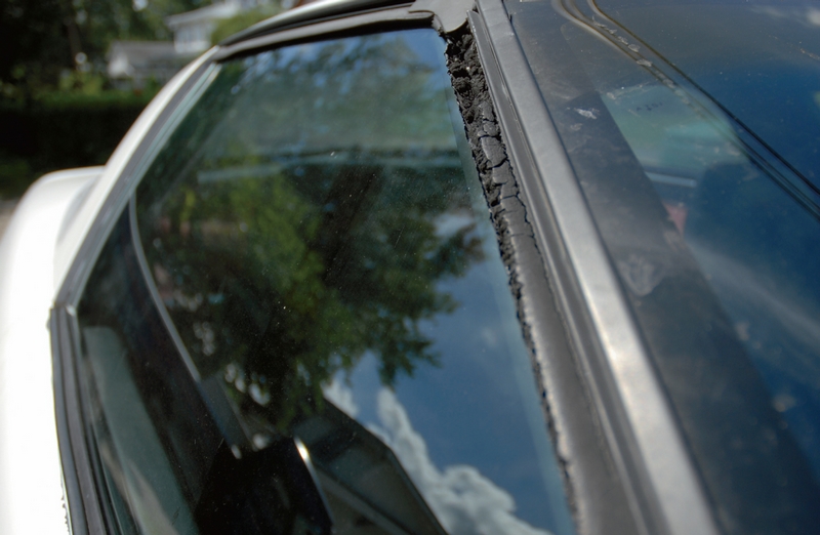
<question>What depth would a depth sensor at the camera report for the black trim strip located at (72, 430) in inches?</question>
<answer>About 31.0 inches</answer>
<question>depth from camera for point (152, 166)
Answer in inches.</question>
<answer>About 44.6 inches</answer>
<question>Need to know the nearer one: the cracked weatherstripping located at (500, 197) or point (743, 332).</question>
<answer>Point (743, 332)</answer>
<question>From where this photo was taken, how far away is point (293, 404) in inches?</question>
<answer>About 26.9 inches</answer>
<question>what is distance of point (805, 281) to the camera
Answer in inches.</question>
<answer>About 20.8 inches</answer>
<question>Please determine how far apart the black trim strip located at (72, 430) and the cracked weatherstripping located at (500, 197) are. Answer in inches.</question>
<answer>About 20.2 inches</answer>
